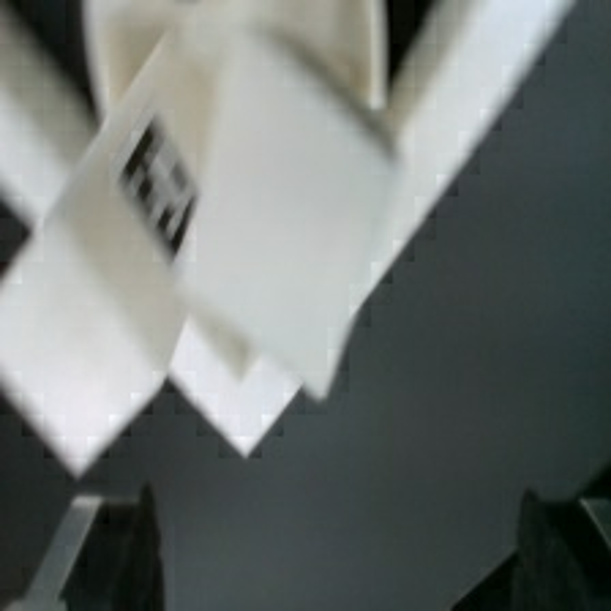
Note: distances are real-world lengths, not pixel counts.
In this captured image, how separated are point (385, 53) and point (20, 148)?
0.14 meters

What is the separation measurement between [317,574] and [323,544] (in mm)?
17

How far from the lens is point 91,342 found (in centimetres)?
11.8

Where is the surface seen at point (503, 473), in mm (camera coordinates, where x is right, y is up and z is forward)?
(114, -57, 255)

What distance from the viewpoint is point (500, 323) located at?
22.2cm

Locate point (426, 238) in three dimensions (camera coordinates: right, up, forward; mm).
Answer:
(56, 17, 207)

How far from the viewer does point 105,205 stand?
0.12 m

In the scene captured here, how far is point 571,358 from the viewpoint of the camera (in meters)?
0.23

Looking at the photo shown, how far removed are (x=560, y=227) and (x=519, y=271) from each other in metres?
0.02

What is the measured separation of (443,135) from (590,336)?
12.8 centimetres

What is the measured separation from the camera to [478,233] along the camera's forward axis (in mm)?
206

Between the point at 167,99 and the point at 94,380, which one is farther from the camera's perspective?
the point at 167,99

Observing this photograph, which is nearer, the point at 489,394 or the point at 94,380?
the point at 94,380

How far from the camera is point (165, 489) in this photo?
25.6 cm

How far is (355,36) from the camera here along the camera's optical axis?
0.16 metres

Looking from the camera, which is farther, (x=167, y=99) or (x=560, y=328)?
(x=560, y=328)

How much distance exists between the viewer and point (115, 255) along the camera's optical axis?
0.12 meters
